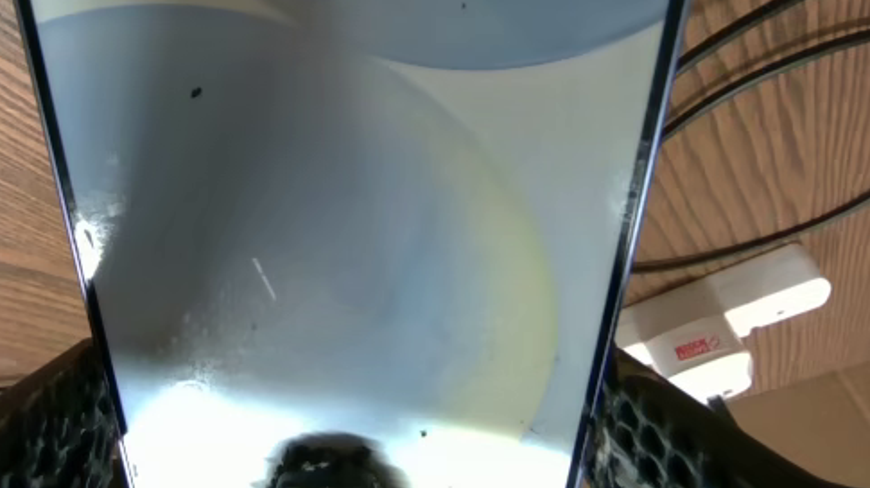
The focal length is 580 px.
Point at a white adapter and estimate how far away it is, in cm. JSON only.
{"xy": [680, 329], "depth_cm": 33.6}
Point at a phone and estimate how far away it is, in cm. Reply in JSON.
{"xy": [350, 38], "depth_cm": 6.8}
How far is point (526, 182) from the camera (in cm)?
7.4
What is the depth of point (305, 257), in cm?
8.0
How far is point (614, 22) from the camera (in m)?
0.07
